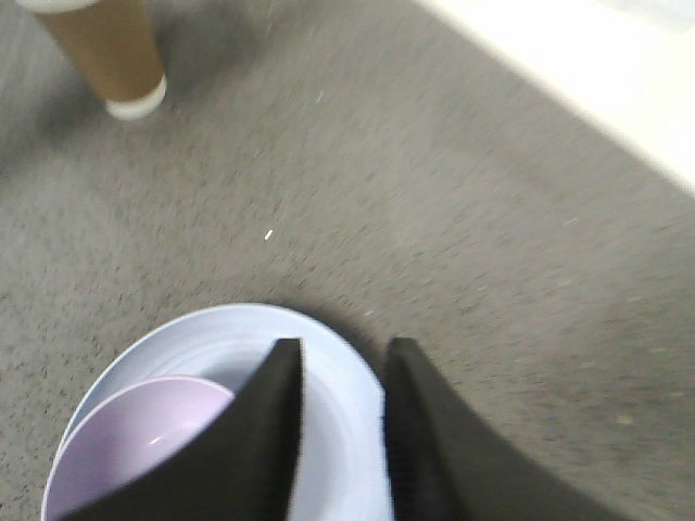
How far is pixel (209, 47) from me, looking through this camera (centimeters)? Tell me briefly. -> 55.3 cm or so.
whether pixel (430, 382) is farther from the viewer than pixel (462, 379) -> Nope
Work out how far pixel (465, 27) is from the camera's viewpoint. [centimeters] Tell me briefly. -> About 52.3 cm.
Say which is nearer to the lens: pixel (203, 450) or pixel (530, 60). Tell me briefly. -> pixel (203, 450)
